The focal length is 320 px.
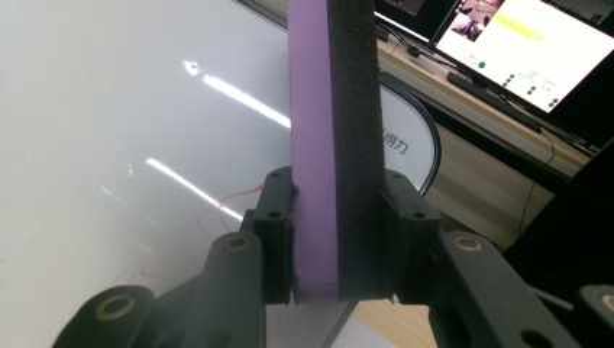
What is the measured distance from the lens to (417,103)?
149 mm

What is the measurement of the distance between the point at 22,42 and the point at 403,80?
1.195 m

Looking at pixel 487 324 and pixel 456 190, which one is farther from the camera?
pixel 456 190

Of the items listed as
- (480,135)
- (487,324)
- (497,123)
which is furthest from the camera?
(497,123)

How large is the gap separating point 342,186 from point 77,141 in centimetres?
13.5

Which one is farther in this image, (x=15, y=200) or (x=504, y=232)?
(x=504, y=232)

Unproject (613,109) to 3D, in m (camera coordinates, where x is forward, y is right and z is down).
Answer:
(1.232, 1.206, -0.252)

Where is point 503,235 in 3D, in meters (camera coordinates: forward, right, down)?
(1.338, 0.842, 0.265)

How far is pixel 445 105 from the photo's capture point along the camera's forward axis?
3.838 ft

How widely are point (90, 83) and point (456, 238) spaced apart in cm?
17.5

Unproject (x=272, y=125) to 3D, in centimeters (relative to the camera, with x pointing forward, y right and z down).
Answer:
(14.8, -1.6, -2.3)

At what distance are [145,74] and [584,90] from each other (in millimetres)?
1588

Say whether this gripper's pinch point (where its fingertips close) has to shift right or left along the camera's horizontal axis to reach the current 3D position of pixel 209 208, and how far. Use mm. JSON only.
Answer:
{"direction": "left", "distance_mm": 53}

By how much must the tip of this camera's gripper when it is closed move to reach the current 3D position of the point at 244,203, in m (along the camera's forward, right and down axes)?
(0.031, -0.037, 0.007)

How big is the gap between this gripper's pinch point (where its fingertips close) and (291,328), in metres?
0.066

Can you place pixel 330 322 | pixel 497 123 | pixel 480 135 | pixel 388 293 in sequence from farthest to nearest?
pixel 497 123
pixel 480 135
pixel 330 322
pixel 388 293

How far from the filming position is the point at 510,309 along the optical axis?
5.1cm

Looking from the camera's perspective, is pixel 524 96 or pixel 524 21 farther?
pixel 524 96

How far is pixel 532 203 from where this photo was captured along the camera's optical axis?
1.220 m

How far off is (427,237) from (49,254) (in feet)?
0.534

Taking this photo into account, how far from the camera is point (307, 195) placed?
0.093 meters

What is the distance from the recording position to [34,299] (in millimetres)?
140

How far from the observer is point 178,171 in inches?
5.78

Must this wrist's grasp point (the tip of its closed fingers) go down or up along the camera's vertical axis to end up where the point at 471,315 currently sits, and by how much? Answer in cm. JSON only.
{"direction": "down", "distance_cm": 1.8}

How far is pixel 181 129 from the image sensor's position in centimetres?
15.0

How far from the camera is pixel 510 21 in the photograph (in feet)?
3.919

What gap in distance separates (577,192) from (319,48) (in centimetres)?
119.3
